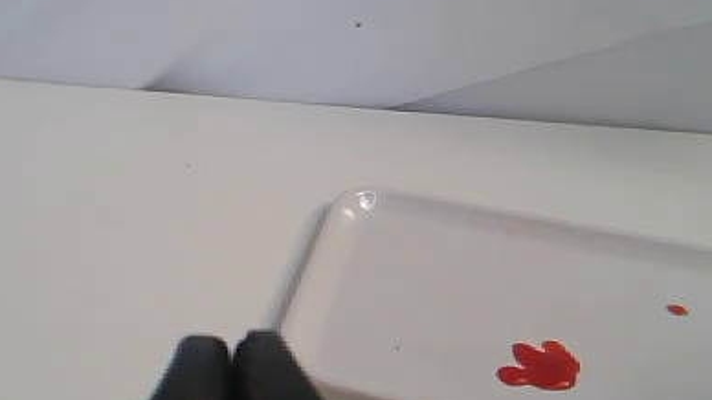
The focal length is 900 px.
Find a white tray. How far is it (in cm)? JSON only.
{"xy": [417, 298], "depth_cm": 46.5}
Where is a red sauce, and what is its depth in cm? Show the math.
Pixel: (551, 367)
Edges: (511, 366), (578, 366)
Size in pixels = 578 - 511 = 67 px
Actual size: about 3.2 cm
Depth = focal length * actual size / size in pixels = 900 * 3.2 / 67 = 43.0 cm
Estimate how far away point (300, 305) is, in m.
0.456
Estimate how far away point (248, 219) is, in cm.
52.6
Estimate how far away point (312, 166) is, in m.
0.586
